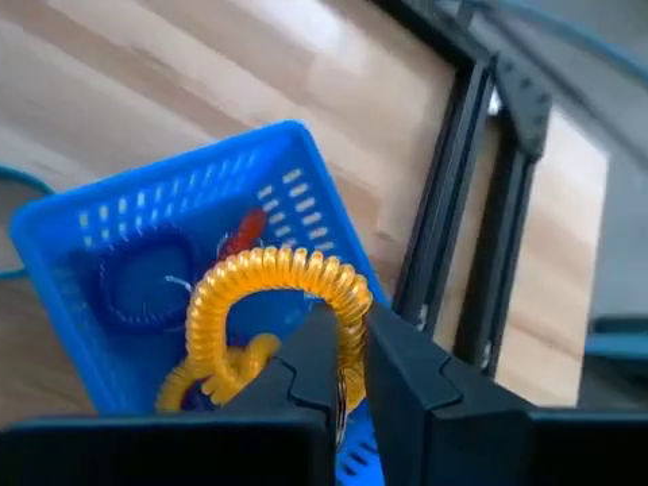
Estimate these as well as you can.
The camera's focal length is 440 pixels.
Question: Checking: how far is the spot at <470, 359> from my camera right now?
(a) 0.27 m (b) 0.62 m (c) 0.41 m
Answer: (a) 0.27 m

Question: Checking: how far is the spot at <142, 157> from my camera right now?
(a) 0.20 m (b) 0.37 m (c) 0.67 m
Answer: (a) 0.20 m

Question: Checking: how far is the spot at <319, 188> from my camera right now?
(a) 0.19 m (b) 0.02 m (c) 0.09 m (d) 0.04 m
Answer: (a) 0.19 m

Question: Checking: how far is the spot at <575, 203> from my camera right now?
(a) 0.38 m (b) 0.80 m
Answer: (a) 0.38 m

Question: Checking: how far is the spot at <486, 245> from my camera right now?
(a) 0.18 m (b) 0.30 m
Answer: (b) 0.30 m

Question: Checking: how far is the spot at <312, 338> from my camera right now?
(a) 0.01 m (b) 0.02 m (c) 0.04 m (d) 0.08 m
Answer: (d) 0.08 m

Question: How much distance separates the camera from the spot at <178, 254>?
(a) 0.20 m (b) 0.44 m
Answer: (a) 0.20 m

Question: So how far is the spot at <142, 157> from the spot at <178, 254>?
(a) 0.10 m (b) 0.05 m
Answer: (b) 0.05 m

